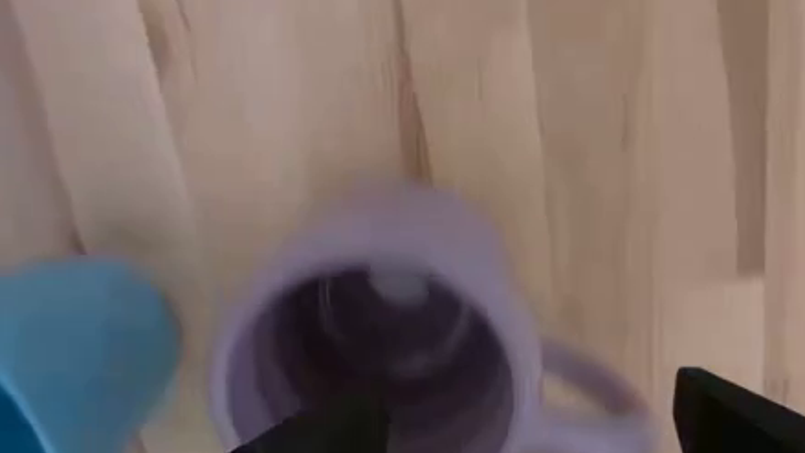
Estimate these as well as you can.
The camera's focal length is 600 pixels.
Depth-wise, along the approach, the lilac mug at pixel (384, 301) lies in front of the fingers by 13 centimeters.
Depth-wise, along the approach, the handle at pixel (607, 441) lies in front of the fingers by 4 centimeters.
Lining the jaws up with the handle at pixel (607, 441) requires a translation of 2 centimeters to the right and 4 centimeters down.
